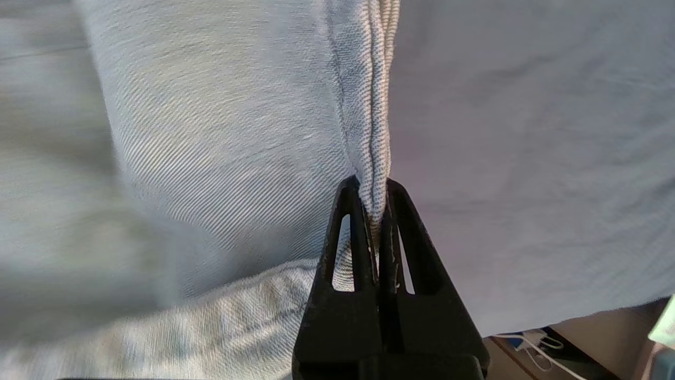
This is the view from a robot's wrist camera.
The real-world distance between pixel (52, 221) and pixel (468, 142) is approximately 32 cm.
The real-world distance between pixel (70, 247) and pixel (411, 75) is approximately 27 cm.
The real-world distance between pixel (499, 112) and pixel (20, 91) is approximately 36 cm.
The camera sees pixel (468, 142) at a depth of 31 cm.
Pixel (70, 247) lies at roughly 22 cm from the camera.
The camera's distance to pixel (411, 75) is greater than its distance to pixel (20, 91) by 8 cm.
